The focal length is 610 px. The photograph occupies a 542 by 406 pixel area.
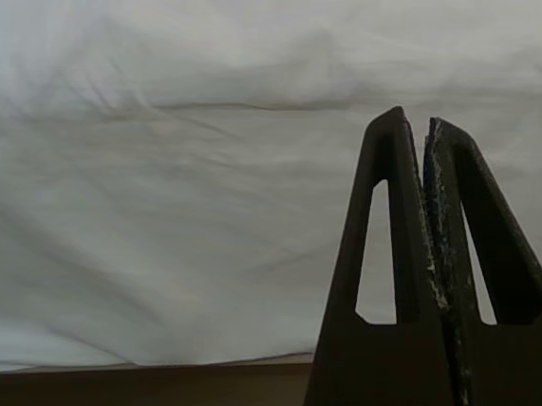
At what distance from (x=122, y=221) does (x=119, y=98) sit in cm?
8.6

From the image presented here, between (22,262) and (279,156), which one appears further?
(22,262)

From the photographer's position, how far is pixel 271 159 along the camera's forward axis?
369 millimetres

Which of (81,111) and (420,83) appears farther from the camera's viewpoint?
(81,111)

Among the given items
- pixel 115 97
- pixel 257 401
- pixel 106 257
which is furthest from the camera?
pixel 257 401

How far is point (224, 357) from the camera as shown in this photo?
46.2cm

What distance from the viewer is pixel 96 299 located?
17.85 inches

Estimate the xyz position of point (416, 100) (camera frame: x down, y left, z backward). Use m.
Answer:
(-0.057, -0.080, -0.329)

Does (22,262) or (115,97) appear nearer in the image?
(115,97)

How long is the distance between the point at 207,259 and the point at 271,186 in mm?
75

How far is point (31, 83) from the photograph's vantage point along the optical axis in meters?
0.37

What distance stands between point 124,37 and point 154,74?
2.8 cm

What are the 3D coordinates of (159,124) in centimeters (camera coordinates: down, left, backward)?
(-4.6, 6.2, -36.7)

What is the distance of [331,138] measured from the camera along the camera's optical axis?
1.161ft

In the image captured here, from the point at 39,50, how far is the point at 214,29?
0.10m

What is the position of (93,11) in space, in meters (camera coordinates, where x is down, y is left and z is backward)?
(-0.111, 0.101, -0.369)

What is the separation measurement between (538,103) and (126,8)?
9.54 inches

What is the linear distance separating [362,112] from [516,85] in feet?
0.29

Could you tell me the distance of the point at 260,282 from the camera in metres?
0.43

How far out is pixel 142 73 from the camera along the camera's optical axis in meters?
0.35

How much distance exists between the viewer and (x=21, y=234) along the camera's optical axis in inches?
16.80

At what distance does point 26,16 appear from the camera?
378 millimetres

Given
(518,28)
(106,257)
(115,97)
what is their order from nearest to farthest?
(518,28), (115,97), (106,257)
